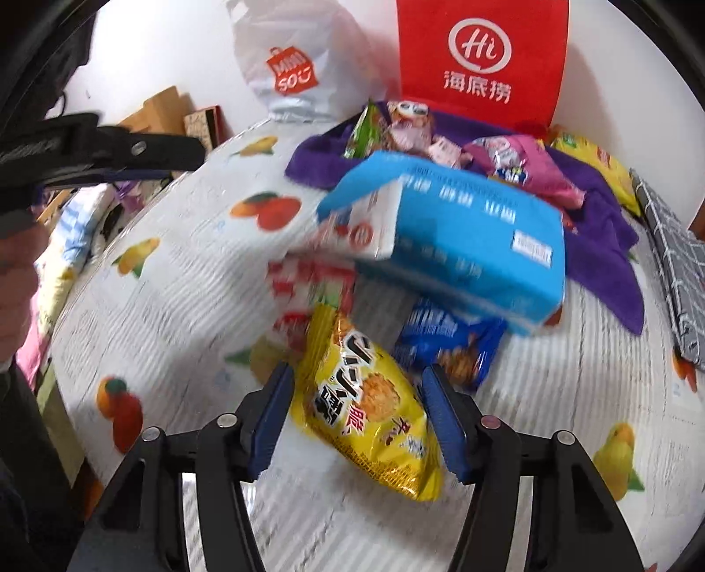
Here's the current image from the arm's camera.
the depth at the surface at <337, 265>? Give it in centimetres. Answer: About 14.4 centimeters.
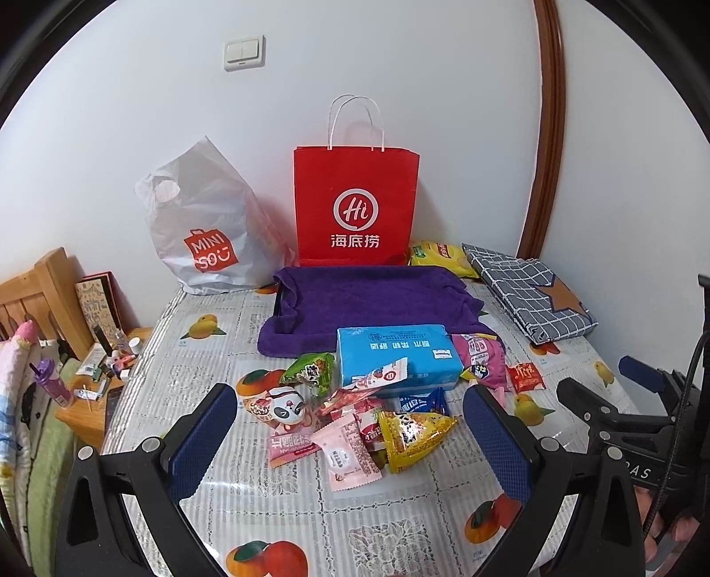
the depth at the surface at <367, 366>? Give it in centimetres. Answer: About 31.3 centimeters.
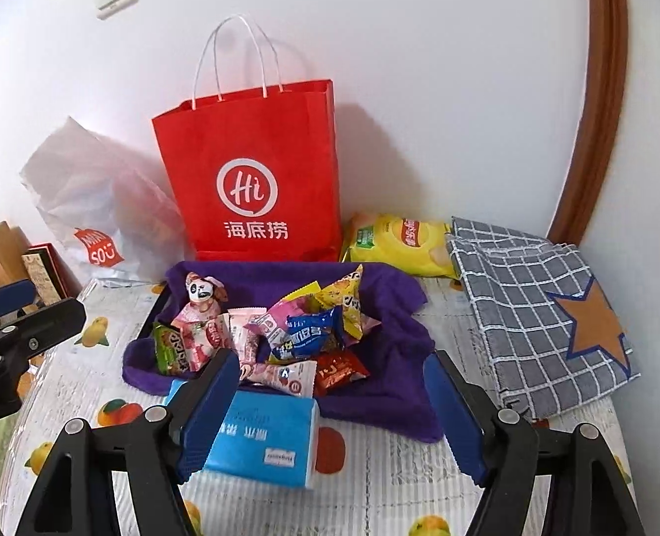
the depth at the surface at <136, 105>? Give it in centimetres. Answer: About 38.8 centimeters.
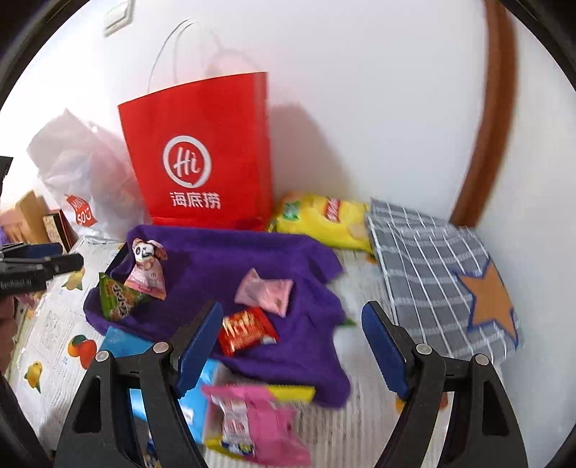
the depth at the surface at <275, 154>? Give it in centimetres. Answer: About 38.9 centimeters.
